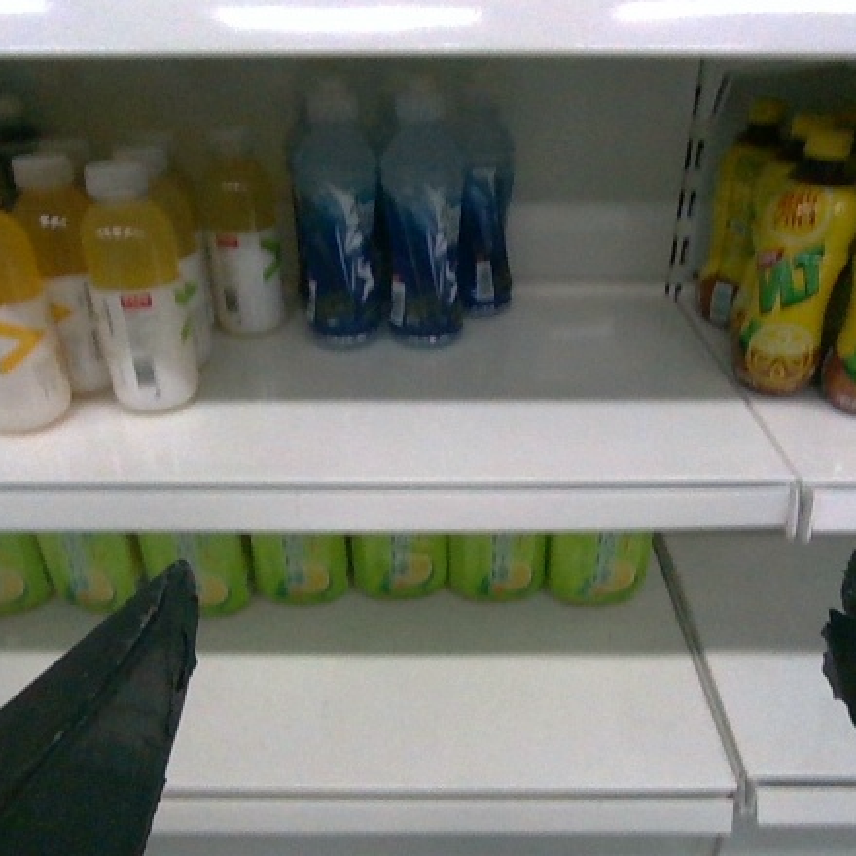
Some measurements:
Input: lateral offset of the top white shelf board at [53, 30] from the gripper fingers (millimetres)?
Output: left by 201 mm
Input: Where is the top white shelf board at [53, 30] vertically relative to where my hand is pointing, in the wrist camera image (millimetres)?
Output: up by 40 mm
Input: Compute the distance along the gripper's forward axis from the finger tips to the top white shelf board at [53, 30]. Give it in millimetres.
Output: about 334 mm
